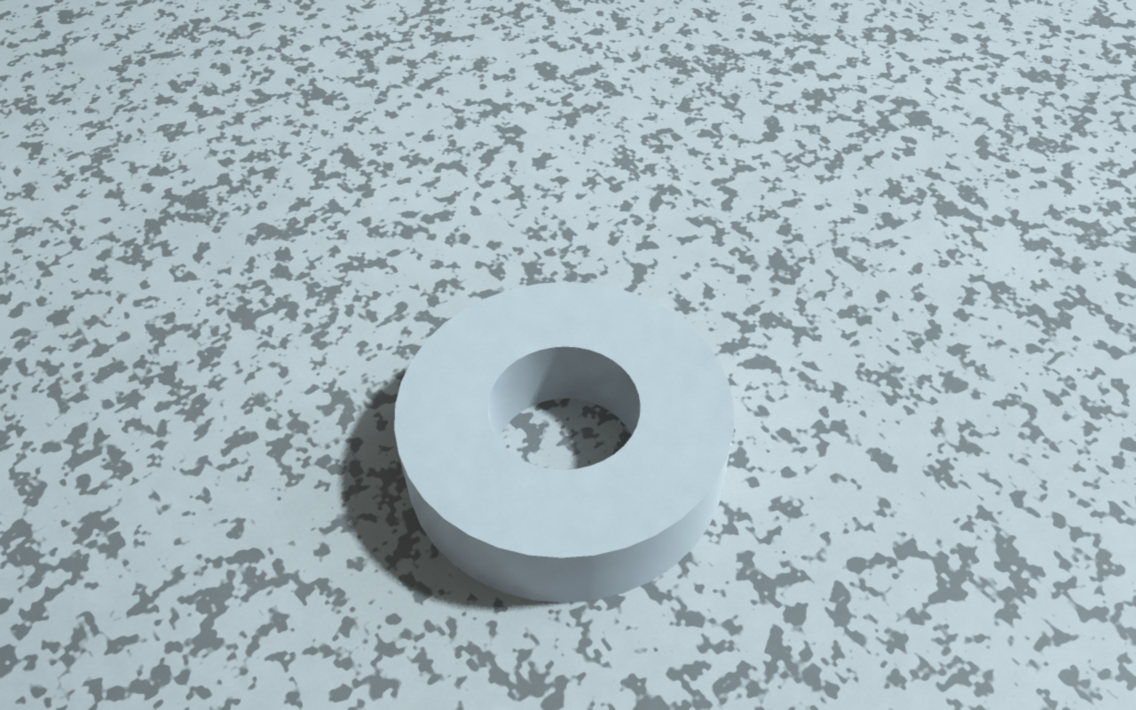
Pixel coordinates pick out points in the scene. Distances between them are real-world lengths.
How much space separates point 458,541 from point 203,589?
55mm

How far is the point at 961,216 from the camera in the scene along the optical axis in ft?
0.902

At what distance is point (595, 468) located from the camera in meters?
0.203

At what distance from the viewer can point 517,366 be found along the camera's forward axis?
0.223 meters

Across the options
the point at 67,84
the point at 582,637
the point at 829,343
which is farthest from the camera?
the point at 67,84

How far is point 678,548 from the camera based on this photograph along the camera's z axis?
0.674 ft

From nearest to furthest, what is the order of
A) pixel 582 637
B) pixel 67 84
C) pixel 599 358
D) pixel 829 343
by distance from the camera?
pixel 582 637
pixel 599 358
pixel 829 343
pixel 67 84

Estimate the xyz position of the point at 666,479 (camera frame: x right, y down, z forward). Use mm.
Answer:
(20, 25, 201)

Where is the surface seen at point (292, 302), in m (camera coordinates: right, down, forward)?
(-0.070, -0.013, 0.258)

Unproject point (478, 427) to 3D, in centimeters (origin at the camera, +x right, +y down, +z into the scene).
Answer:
(-1.8, 1.5, 21.0)

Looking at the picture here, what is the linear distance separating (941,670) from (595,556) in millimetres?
71

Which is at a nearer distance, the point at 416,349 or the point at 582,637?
the point at 582,637

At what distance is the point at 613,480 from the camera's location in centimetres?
20.1

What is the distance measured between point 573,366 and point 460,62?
0.455 feet

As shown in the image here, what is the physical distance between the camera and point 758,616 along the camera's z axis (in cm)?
20.3

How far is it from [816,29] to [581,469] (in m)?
0.198

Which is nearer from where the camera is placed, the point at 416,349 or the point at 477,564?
the point at 477,564

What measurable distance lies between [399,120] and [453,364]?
114 millimetres

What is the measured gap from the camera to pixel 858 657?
19.7 cm

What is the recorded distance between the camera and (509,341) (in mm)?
224

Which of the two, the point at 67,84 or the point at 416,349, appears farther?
the point at 67,84

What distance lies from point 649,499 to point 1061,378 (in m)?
0.111

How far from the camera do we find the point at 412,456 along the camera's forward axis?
20.5cm
